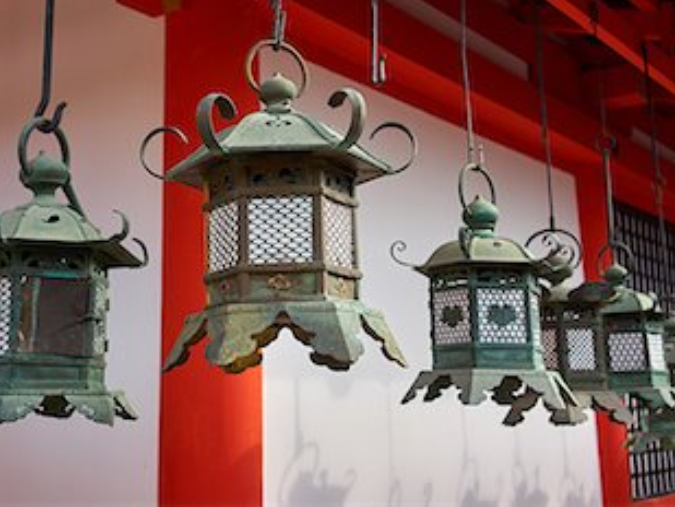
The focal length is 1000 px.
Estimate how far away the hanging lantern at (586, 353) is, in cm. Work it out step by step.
Opposite edges: (591, 282), (617, 423)
True size: about 39.5 cm
Size in the image = sqrt((617 - 591)^2 + (423 - 282)^2) = 143 px
Depth = focal length * true size / size in the image = 1000 * 39.5 / 143 = 276.2 cm
